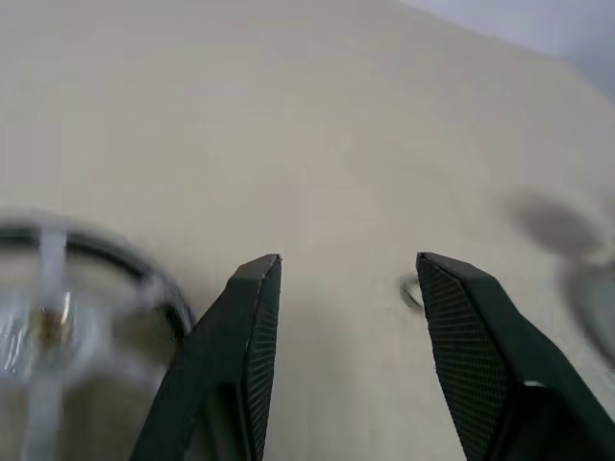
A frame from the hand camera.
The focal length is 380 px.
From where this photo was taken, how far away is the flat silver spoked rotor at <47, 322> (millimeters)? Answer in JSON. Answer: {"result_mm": 121}
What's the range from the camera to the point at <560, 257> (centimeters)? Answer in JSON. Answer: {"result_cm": 24.3}
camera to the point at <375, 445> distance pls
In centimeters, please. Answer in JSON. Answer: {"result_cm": 11.7}
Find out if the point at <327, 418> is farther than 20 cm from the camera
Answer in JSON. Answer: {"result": false}
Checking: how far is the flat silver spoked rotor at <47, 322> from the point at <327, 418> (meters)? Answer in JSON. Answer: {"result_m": 0.095}
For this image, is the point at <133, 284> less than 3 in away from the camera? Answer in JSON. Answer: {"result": false}
